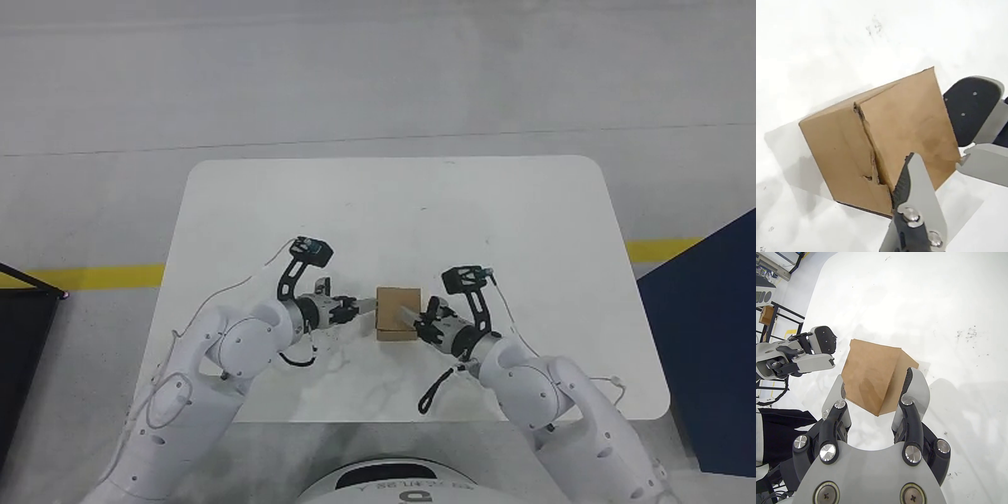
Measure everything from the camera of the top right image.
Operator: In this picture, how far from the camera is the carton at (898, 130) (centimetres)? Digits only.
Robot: 16.0
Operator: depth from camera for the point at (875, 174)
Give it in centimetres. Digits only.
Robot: 15.7
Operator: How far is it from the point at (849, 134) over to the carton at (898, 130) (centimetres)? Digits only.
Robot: 3.2
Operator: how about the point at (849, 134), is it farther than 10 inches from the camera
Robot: No
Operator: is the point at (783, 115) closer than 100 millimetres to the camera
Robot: No
